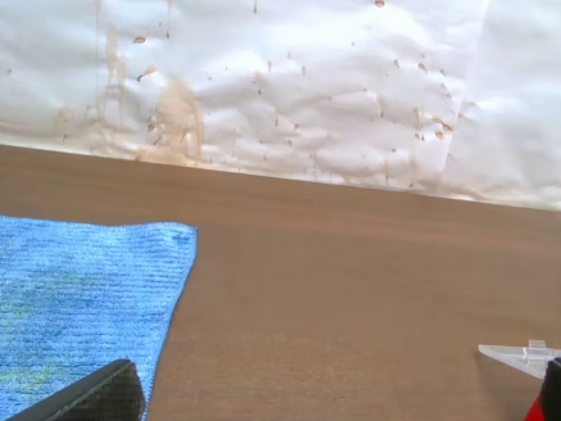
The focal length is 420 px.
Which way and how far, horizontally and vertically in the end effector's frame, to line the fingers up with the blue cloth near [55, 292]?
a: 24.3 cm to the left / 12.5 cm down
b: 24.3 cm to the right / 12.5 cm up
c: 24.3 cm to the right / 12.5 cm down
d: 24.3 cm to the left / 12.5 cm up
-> a: 24.3 cm to the left / 12.5 cm down
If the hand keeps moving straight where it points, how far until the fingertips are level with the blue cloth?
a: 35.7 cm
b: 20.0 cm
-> b: 20.0 cm
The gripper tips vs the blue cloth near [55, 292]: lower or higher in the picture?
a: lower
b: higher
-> a: lower
